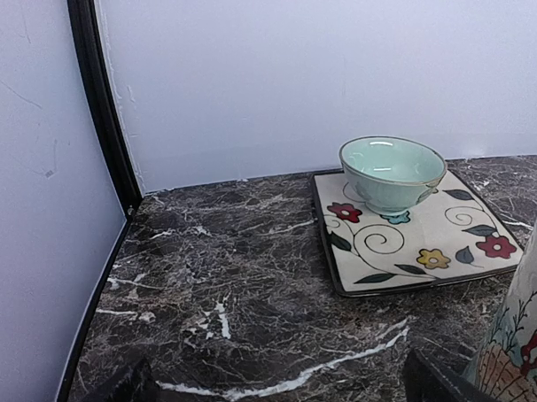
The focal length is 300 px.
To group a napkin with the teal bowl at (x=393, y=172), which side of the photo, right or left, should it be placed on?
right
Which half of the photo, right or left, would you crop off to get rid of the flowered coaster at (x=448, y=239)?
right
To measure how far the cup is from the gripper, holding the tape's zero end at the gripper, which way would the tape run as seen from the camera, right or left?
right
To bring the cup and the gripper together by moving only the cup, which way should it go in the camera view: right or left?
left
